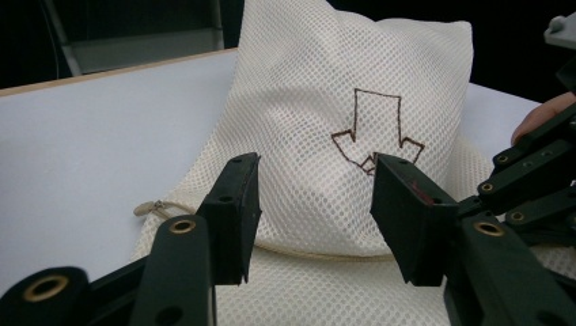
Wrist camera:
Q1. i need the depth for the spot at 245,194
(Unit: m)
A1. 0.082 m

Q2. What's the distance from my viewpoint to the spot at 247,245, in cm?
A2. 8.5 cm

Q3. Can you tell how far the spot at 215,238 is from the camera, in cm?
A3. 7.5 cm

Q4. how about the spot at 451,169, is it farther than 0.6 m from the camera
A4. No

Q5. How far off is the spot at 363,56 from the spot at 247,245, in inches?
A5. 6.9 in

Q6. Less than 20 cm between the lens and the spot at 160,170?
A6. No

